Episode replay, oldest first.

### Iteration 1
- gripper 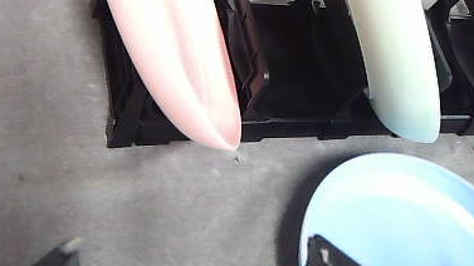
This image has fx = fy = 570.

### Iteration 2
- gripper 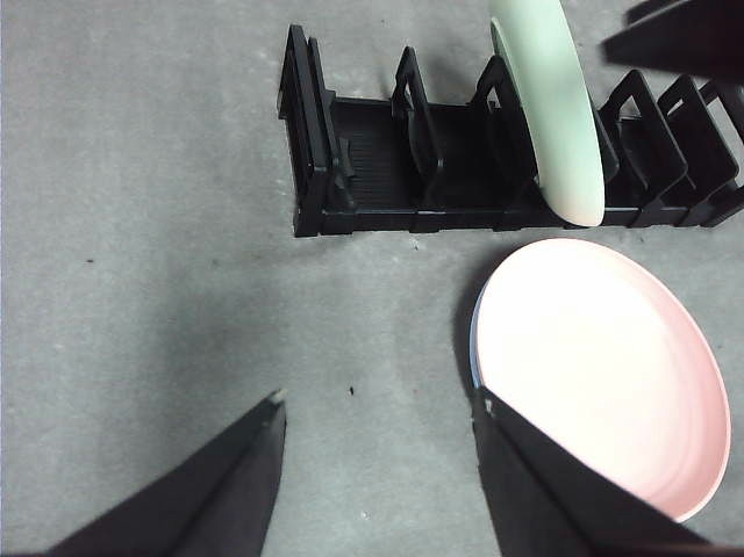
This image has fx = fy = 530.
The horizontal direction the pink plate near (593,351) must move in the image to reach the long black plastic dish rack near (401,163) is left.
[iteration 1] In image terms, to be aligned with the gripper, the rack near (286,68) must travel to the left.
